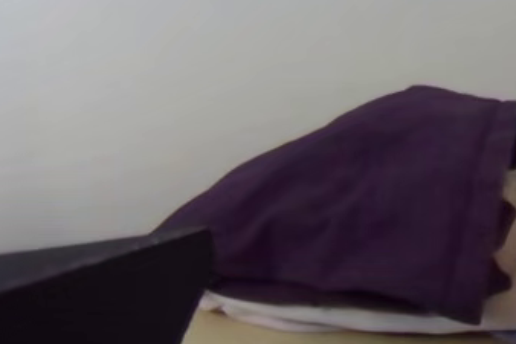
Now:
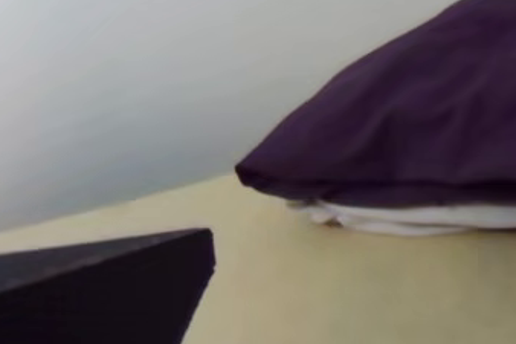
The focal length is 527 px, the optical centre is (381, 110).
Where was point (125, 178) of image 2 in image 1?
[32, 241]
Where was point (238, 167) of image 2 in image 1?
hidden
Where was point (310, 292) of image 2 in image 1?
out of view
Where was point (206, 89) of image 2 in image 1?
[115, 165]
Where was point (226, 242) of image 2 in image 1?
hidden
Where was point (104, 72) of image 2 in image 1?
[20, 134]
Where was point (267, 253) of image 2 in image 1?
hidden
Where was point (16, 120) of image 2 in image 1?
out of view
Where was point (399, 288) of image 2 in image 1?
out of view
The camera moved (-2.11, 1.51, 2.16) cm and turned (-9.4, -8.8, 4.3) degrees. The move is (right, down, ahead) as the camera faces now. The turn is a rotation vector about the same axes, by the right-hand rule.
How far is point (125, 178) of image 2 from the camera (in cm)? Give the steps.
Same point in image 1: (32, 241)
Lens distortion: too large to triangulate
Depth by eye ≈ 71.8 cm
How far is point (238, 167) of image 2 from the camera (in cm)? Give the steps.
Same point in image 1: hidden, so can't triangulate
Depth by eye ≈ 38.6 cm
